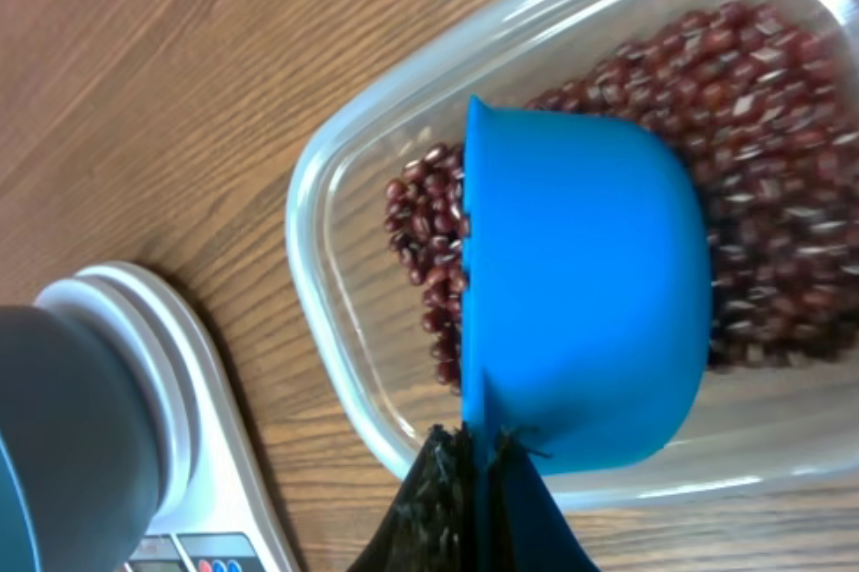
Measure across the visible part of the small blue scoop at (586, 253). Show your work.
Actual size ≈ 7.6 cm
Edge pixels: (583, 471), (589, 117)
Size in pixels = sqrt((589 - 583)^2 + (471 - 117)^2) = 354 px
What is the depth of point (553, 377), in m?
0.103
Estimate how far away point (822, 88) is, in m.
0.124
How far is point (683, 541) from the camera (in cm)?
20.5
